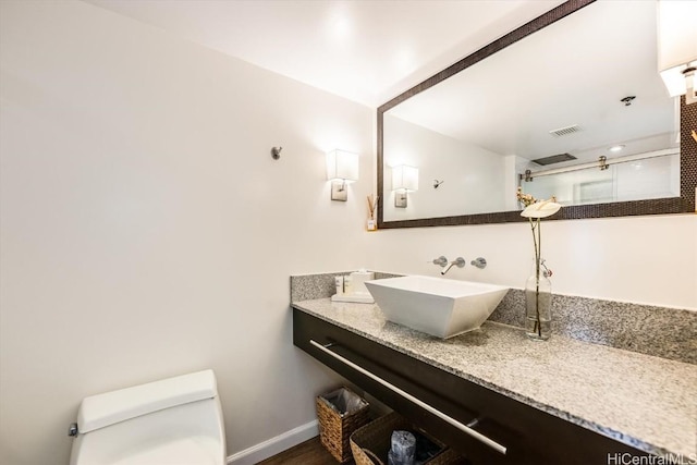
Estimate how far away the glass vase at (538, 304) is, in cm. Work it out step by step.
Edges: (540, 260), (540, 339)
Real span ≈ 29.7 cm
Apparent span = 339 − 260 = 79 px
Focal length ≈ 300 px
Distance from the camera = focal length × real span ÷ apparent span = 300 × 29.7 ÷ 79 = 112.8 cm
